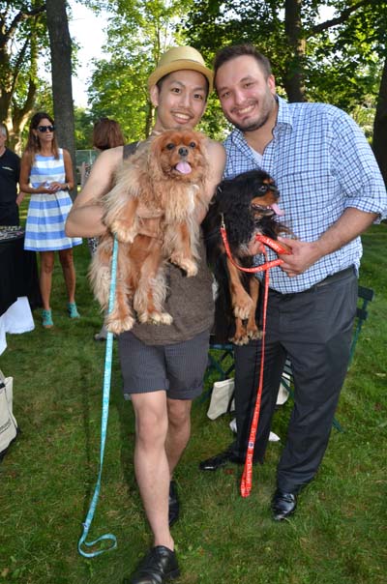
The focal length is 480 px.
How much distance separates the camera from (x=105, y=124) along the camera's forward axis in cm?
533

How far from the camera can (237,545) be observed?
2627mm

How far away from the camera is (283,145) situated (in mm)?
2510

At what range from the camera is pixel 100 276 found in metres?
2.61

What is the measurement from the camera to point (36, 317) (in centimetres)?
644

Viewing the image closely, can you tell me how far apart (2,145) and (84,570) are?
16.7ft

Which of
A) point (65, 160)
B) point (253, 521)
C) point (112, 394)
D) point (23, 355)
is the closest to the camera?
point (253, 521)

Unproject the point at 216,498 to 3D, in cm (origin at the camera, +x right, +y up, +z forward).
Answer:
(14, -129, 301)

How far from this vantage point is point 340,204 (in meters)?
2.50

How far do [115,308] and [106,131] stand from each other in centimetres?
340

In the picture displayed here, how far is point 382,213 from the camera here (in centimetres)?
239

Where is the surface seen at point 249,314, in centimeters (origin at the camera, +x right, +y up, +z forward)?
(33, -13, 284)

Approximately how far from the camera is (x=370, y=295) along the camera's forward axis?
142 inches

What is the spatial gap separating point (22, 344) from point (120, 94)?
941 inches

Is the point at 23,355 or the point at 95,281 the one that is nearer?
the point at 95,281

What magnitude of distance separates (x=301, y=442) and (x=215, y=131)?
1469 cm

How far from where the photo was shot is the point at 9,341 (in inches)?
221

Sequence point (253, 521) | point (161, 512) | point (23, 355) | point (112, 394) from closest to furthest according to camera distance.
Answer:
point (161, 512)
point (253, 521)
point (112, 394)
point (23, 355)

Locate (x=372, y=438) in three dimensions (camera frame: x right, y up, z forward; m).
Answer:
(1.34, -1.10, 3.61)

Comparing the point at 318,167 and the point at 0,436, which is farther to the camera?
the point at 0,436

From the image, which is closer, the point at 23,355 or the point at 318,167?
the point at 318,167

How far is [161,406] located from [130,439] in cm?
160

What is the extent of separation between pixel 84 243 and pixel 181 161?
9.84 meters
